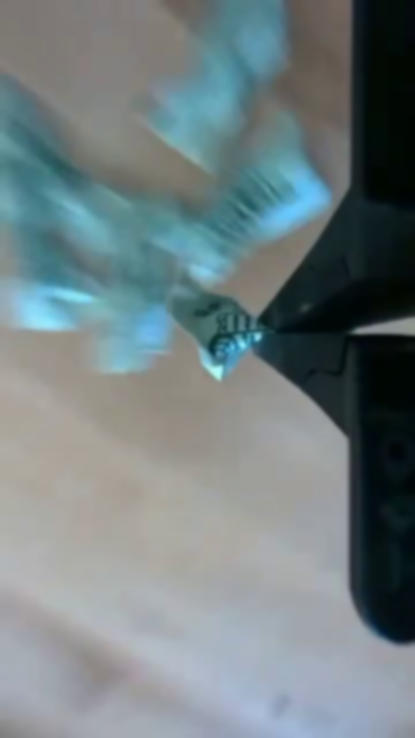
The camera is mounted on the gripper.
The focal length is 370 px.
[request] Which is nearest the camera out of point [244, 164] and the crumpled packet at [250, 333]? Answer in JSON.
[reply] {"estimate": "crumpled packet at [250, 333]"}
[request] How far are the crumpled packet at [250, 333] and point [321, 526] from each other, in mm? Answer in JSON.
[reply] {"estimate_mm": 109}
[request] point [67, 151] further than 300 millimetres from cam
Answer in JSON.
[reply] {"estimate": false}
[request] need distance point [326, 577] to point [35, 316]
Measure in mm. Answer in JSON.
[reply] {"estimate_mm": 171}
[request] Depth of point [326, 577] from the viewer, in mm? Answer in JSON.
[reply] {"estimate_mm": 172}
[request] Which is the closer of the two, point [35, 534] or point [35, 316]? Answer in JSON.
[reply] {"estimate": "point [35, 316]"}
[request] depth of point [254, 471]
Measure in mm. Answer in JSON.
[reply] {"estimate_mm": 160}
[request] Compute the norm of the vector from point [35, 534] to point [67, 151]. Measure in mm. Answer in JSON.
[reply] {"estimate_mm": 155}
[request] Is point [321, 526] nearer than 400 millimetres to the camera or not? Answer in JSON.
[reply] {"estimate": true}
